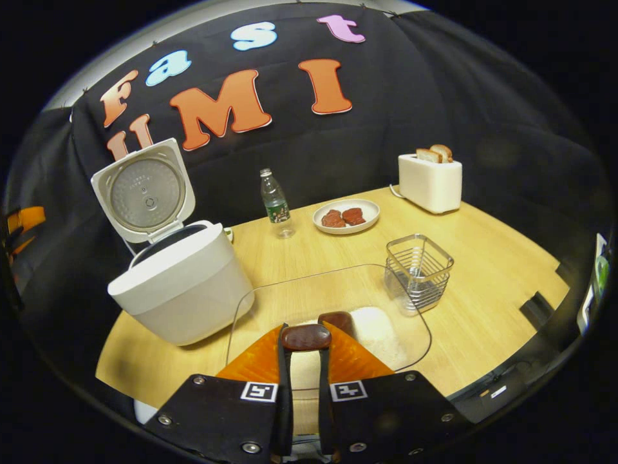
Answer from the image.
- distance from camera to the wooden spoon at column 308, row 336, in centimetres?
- It's 10.5 centimetres away.
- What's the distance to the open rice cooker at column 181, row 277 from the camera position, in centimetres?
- 24.1 centimetres.
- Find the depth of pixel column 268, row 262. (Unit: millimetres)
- Around 537 millimetres.
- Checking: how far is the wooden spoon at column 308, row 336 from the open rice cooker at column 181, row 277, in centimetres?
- Straight line: 22.3 centimetres.
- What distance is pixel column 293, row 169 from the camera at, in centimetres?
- The depth is 79.3 centimetres.
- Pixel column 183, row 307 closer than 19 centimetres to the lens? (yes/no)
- no
